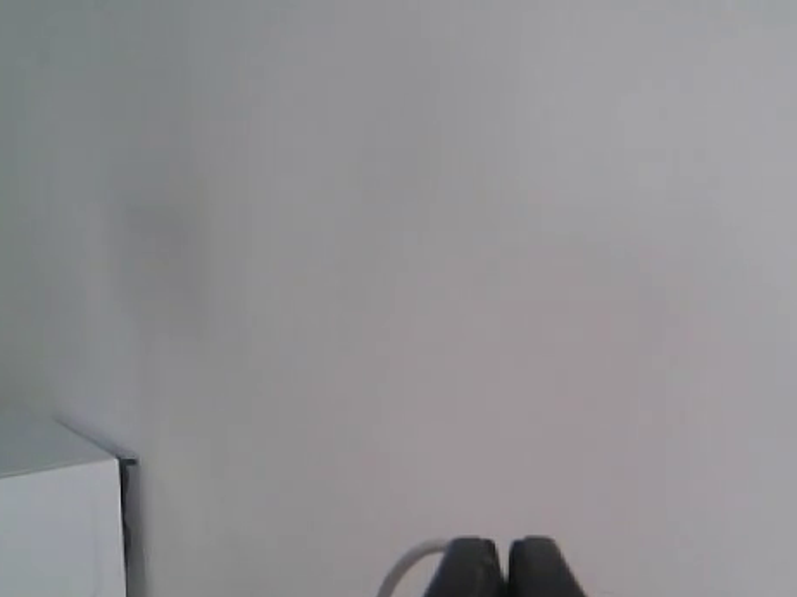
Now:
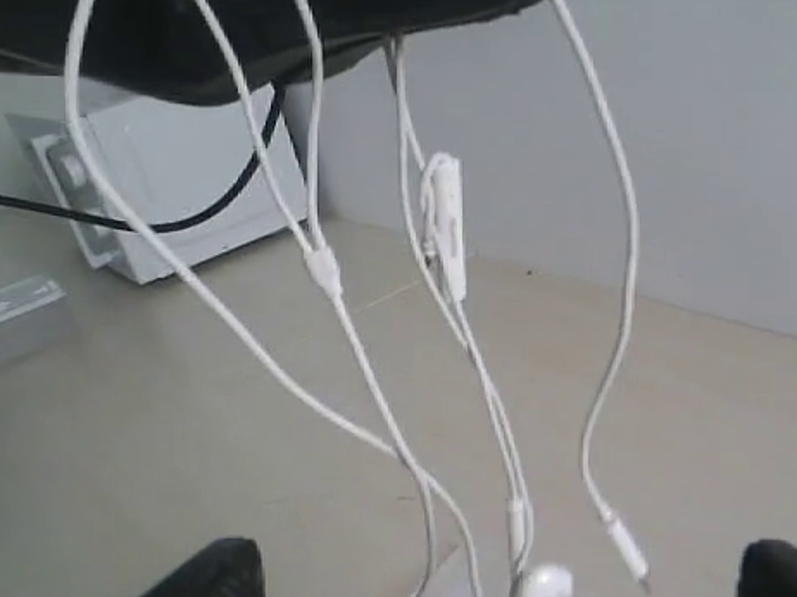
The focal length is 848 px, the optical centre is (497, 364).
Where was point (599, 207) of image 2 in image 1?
out of view
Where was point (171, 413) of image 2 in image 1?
out of view
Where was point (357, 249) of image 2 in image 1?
out of view
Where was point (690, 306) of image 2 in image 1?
out of view
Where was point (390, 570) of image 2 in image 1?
out of view
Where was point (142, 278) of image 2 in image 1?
out of view
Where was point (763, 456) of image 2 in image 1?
out of view
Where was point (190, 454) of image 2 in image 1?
out of view
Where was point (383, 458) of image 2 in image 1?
out of view
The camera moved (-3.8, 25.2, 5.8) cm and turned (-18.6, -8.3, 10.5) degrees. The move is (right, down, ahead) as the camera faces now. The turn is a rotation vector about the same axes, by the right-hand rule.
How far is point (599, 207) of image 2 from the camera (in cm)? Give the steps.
Match in image 1: out of view, so can't triangulate
Depth ≈ 88.9 cm
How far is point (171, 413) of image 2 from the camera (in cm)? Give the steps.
Match in image 1: out of view, so can't triangulate
Depth ≈ 88.6 cm
